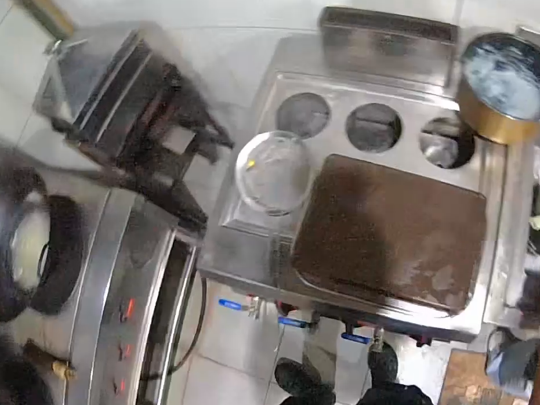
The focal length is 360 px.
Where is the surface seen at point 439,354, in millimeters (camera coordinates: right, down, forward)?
(728, 673, 1338)

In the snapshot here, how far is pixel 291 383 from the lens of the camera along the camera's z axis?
1.41 metres

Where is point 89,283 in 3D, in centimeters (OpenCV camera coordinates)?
(-60.2, 24.5, 103.6)

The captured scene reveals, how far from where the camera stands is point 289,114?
1.05 metres

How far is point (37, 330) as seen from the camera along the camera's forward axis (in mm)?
980

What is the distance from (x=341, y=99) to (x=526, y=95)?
43.4cm

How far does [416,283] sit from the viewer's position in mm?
566

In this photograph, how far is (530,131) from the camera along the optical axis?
63.6 centimetres

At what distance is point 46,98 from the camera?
37.66 inches

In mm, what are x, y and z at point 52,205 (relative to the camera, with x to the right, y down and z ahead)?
(-737, -4, 1032)

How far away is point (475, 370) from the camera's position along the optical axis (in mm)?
1215

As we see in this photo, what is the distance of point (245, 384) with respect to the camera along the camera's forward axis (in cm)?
153.2

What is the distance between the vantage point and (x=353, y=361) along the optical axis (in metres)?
1.44
